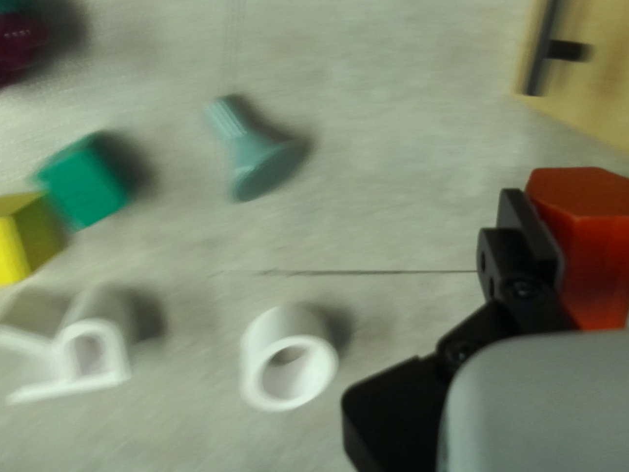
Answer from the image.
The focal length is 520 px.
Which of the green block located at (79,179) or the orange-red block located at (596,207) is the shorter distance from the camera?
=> orange-red block
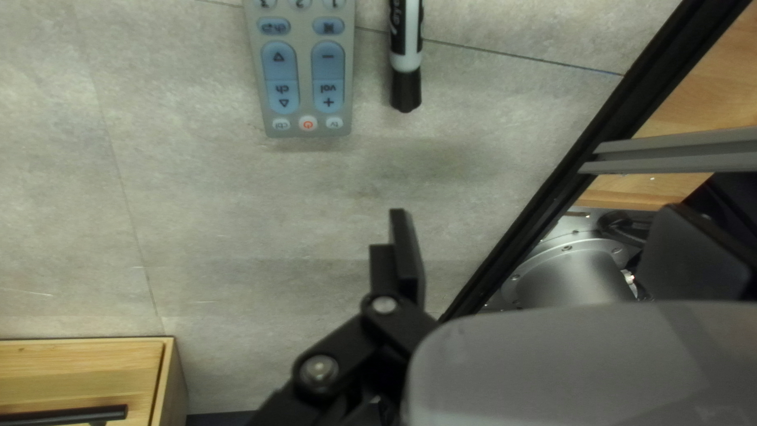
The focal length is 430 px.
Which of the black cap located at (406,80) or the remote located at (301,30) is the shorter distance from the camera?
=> remote
